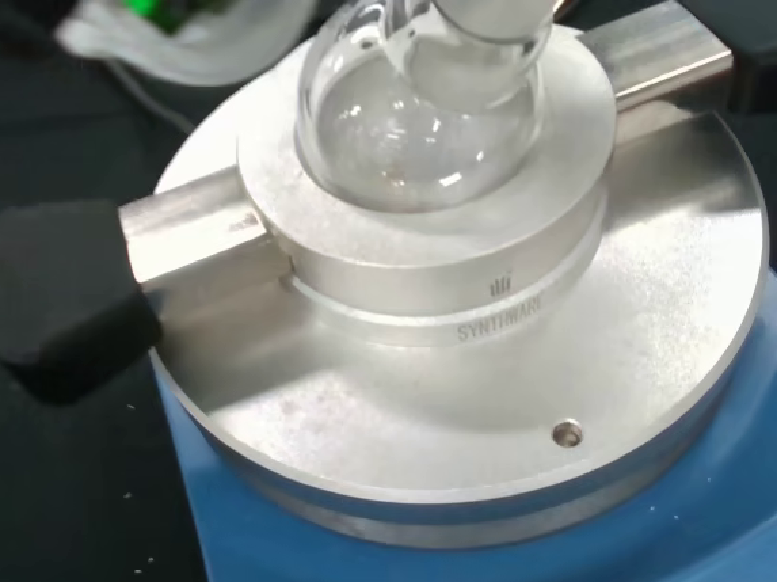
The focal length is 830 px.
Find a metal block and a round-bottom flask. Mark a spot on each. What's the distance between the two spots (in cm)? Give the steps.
Metal block: at (431, 224), depth ≈ 15.7 cm
Round-bottom flask: at (418, 115), depth ≈ 16.0 cm
Gap in the image plane ≈ 2.1 cm
Depth gap = 16.0 - 15.7 = 0.3 cm
Straight-line distance = √(gap in the image plane² + depth gap²) = √(2.1² + 0.3²) = 2.1 cm
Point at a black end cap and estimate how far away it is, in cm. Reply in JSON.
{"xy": [64, 299], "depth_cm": 16.2}
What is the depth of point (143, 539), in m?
0.26
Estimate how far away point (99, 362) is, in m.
0.17
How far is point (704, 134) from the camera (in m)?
0.19
